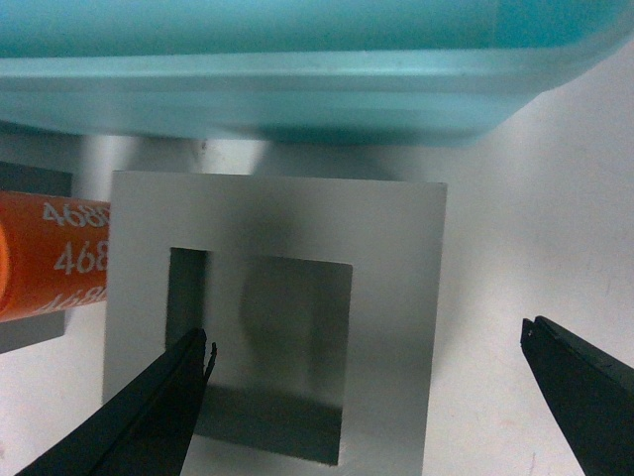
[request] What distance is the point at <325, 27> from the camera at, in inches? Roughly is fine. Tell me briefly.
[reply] The camera sees the point at <325, 27> at a depth of 7 inches.
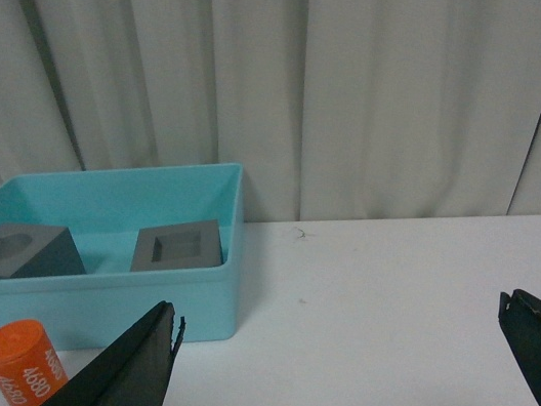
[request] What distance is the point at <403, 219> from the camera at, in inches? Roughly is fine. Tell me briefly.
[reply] The camera sees the point at <403, 219> at a depth of 24 inches.
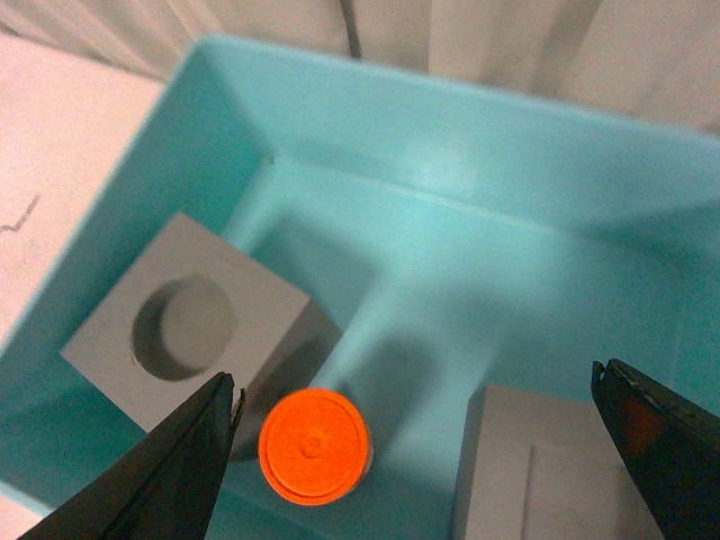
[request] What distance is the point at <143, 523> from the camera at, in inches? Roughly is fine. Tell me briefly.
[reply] The camera sees the point at <143, 523> at a depth of 3 inches.
